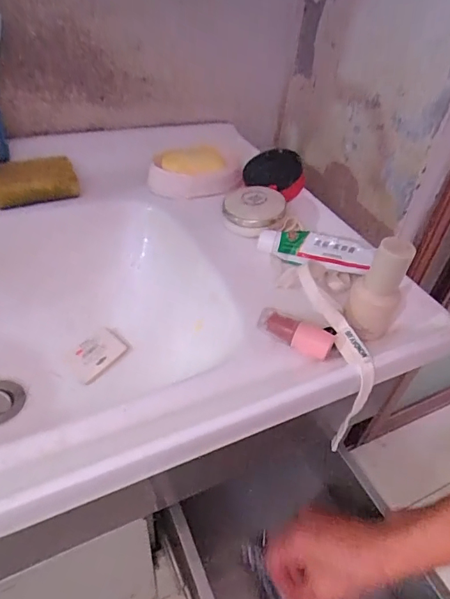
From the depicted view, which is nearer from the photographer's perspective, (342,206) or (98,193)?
(98,193)

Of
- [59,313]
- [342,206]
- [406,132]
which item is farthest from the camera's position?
[342,206]

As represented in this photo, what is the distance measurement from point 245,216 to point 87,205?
7.68 inches

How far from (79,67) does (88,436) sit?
0.430m

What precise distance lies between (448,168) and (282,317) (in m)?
0.272

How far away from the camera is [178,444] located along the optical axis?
27.7 cm

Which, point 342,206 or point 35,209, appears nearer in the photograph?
point 35,209

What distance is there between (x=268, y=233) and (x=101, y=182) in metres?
0.219

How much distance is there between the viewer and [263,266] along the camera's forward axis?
1.490 ft

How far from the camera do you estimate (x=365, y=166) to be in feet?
1.738

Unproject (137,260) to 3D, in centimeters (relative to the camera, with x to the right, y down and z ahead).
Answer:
(-10.7, -4.8, 52.3)

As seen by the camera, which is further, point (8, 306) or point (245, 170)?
point (245, 170)

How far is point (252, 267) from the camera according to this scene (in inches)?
17.81

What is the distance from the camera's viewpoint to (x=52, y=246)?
504 mm

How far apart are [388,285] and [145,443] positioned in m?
0.221

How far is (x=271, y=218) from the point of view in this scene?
461 mm

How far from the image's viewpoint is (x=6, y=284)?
1.608 ft

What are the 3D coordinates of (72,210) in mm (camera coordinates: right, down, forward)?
(-181, -106, 504)

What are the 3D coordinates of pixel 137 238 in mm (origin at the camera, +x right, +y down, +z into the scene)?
(-108, -75, 523)

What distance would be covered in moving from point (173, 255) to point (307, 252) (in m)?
0.159

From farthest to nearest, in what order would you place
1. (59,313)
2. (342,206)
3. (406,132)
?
(342,206) → (59,313) → (406,132)

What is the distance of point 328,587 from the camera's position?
0.368 m

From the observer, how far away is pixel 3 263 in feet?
1.593
